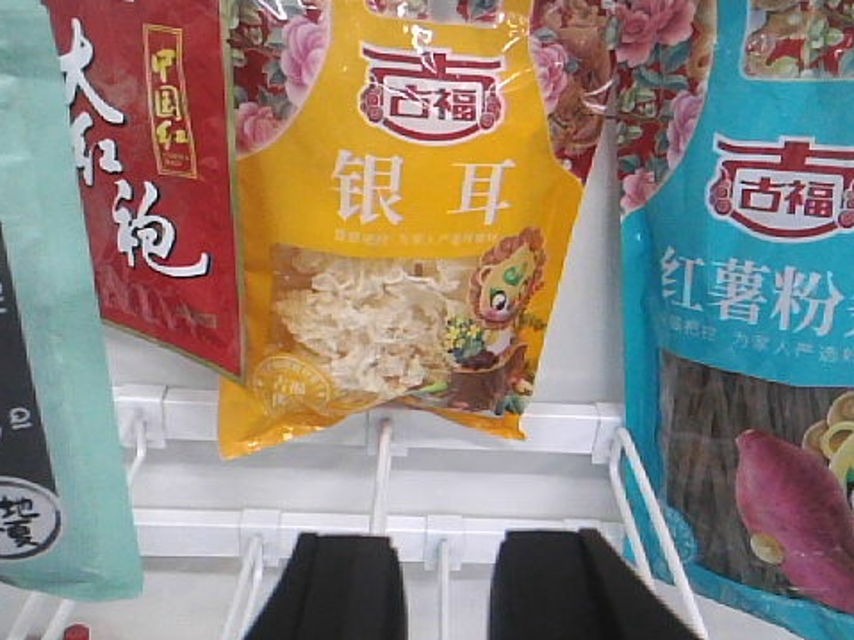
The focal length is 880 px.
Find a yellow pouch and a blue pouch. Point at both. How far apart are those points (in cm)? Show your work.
Yellow pouch: pixel (409, 207), depth ≈ 41.3 cm
Blue pouch: pixel (810, 300), depth ≈ 41.4 cm
Gap across the image ≈ 19.3 cm
Depth gap = 41.4 - 41.3 = 0.1 cm
Total distance = √(gap across the image² + depth gap²) = √(19.3² + 0.1²) = 19.3 cm
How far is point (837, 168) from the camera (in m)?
0.392
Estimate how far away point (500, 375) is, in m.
0.493
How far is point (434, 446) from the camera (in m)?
0.547
